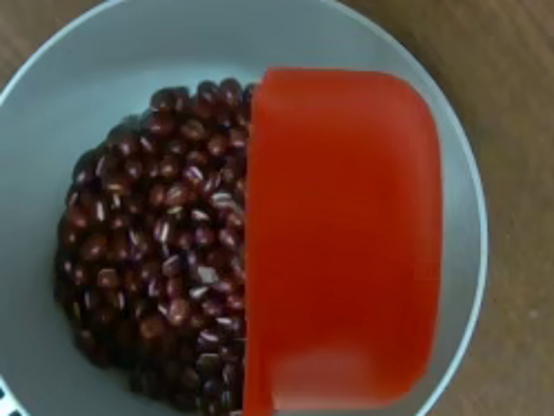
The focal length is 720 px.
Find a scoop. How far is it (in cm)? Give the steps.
Position in the image: (343, 150)
Edge pixels: (247, 305), (436, 311)
Size in pixels = sqrt((436 - 247)^2 + (311 - 305)^2) = 189 px
Actual size ≈ 2.5 cm
Distance from the camera = focal length * actual size / size in pixels = 720 * 2.5 / 189 = 9.5 cm
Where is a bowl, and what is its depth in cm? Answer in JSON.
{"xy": [194, 27], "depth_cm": 17.7}
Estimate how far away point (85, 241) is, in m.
0.20
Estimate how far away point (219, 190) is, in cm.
19.5
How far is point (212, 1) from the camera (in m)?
0.17
